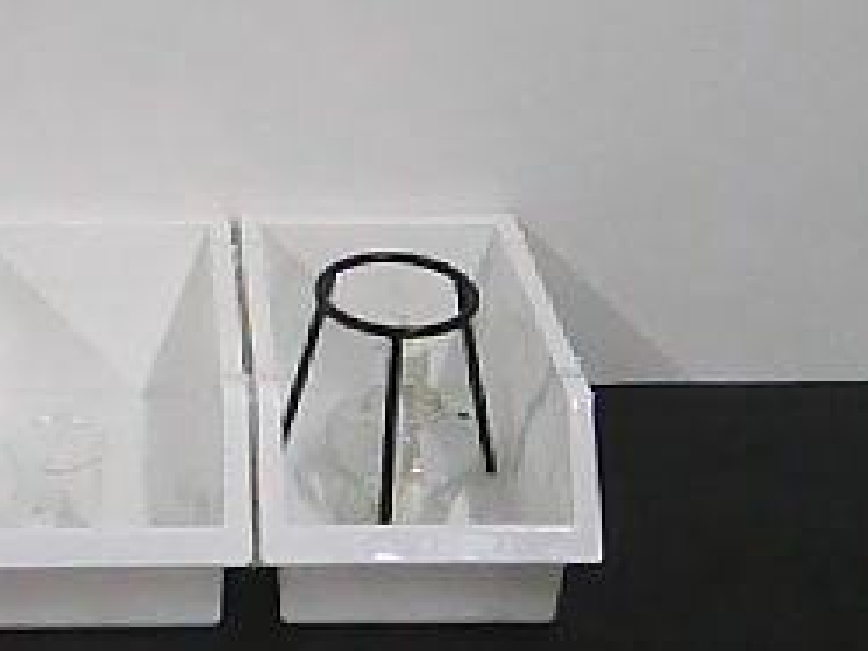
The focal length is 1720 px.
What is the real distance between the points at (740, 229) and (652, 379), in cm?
10.2
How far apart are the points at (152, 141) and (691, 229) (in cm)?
30.7
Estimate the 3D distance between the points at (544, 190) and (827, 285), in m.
0.18
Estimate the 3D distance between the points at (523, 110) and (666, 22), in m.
0.09
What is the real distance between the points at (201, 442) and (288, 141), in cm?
17.2
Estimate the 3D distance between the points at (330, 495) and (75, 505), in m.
0.13
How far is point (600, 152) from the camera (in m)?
0.94
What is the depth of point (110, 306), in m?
0.96
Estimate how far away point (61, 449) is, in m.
0.93
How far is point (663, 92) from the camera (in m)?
0.93
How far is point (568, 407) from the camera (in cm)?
80.1
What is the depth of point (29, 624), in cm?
80.3
